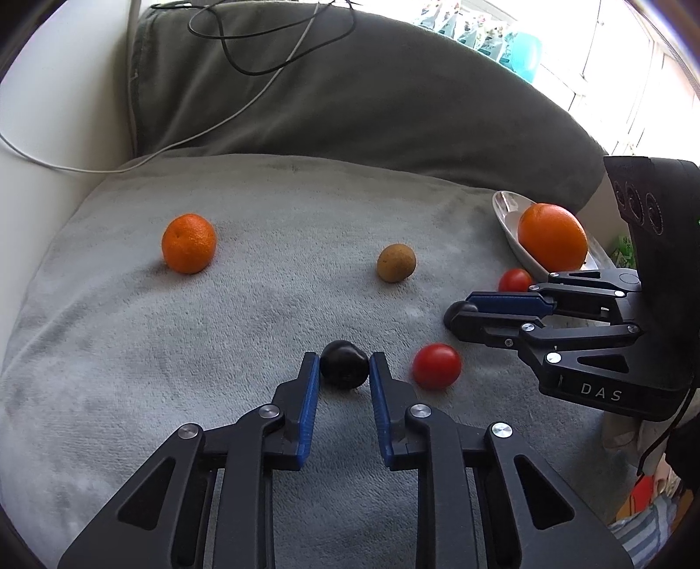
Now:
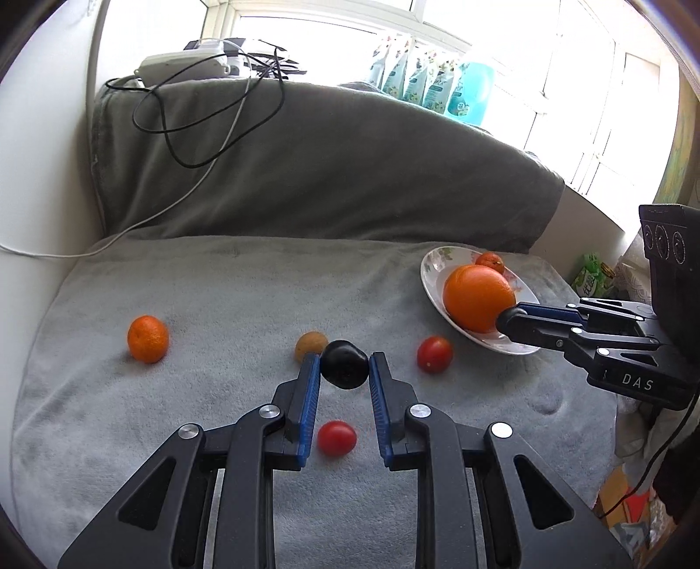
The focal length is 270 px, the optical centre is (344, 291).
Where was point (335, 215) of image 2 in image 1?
[398, 148]
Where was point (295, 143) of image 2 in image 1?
[363, 68]
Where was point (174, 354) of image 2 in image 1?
[221, 264]
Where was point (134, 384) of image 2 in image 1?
[164, 299]
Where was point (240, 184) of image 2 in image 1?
[300, 104]
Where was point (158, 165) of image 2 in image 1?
[208, 80]
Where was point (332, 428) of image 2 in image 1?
[437, 350]
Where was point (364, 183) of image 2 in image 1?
[429, 119]
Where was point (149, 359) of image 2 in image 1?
[190, 266]
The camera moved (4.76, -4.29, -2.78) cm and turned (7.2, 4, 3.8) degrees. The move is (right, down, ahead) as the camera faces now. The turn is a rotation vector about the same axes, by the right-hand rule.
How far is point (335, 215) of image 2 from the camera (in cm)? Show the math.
In image 1: (398, 148)
Lens distortion: too large to triangulate
Depth ~ 35.9 cm
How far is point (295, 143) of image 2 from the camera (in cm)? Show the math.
In image 1: (363, 68)
Lens distortion: too large to triangulate
Depth ~ 27.9 cm
